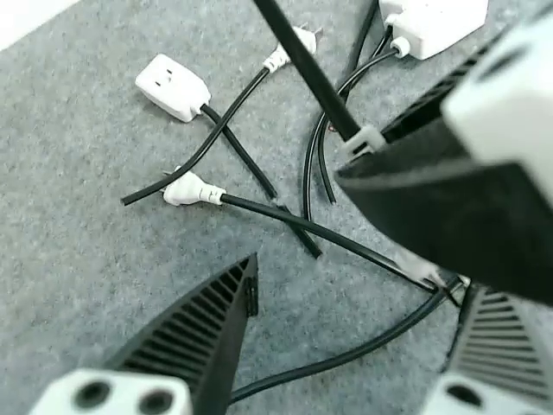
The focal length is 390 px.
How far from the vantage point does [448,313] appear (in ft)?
0.60

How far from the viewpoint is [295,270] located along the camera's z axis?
21.0 centimetres

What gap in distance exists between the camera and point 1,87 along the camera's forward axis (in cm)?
35.4

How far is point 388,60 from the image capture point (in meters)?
0.25

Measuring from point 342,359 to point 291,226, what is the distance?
0.239 feet

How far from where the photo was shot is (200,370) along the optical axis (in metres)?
0.08

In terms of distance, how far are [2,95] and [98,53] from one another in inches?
3.98

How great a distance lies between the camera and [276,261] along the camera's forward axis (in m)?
0.21

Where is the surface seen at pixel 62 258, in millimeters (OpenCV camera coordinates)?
(-140, 33, 257)

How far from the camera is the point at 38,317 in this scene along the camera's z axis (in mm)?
244

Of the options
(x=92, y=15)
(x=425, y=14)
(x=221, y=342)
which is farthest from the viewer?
(x=92, y=15)

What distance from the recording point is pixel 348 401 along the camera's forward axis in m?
0.18

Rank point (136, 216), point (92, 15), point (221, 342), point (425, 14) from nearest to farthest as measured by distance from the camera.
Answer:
point (221, 342)
point (425, 14)
point (136, 216)
point (92, 15)

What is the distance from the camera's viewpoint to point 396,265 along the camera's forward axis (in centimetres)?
19.0

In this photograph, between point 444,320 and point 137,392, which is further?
point 444,320

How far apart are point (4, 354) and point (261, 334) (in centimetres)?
16.7

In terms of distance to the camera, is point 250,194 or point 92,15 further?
point 92,15

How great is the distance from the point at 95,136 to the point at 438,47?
0.24 metres

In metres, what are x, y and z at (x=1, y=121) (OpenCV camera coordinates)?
(-0.235, -0.074, 0.334)

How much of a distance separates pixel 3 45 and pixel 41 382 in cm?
32.6

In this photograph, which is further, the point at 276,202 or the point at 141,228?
the point at 141,228

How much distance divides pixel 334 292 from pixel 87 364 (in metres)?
0.15

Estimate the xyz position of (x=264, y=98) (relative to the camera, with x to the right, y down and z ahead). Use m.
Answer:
(-0.008, -0.073, 0.262)
